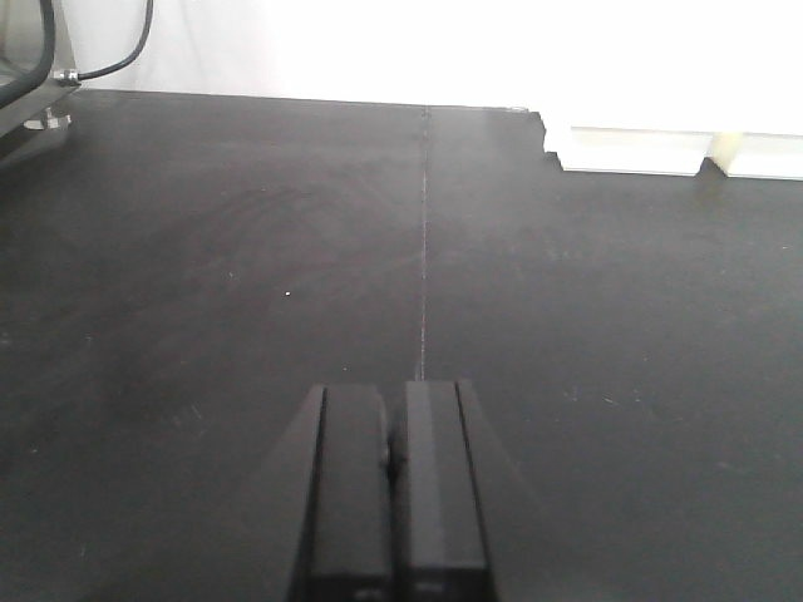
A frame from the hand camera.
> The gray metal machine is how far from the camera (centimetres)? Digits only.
61.3
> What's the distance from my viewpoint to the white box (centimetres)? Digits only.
58.8
